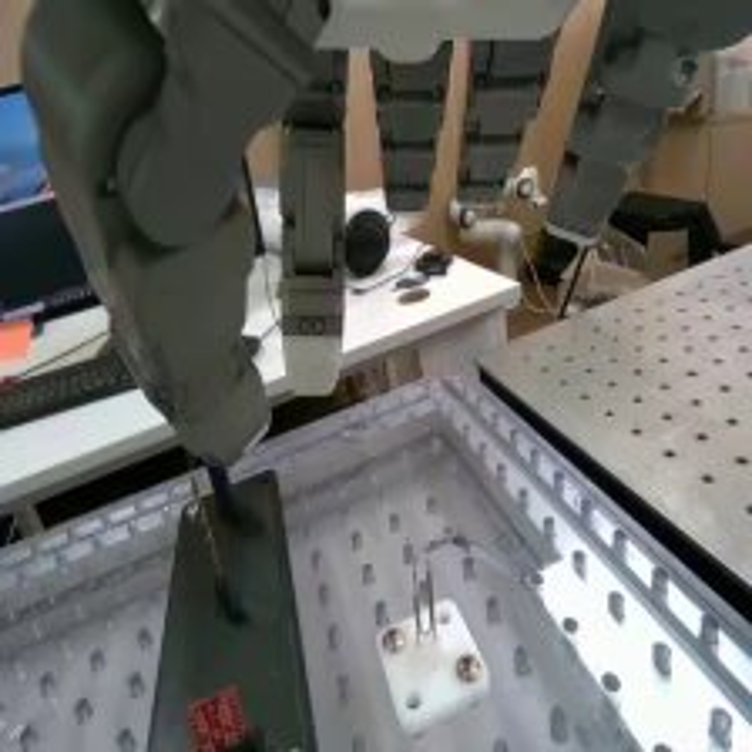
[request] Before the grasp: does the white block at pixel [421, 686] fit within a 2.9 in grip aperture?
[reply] Yep.
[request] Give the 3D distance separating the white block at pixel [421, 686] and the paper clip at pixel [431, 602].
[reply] 1.2 in.
